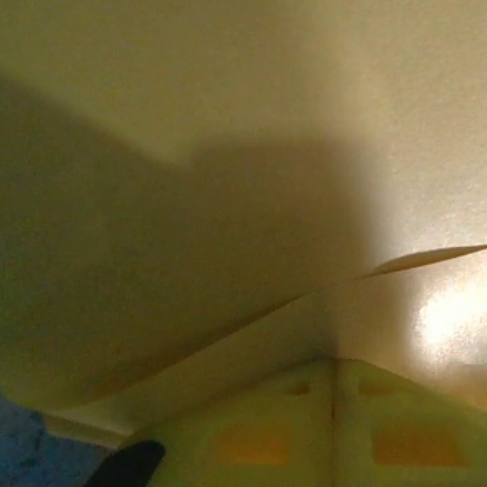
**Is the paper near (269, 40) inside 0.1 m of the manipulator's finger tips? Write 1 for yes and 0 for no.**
1

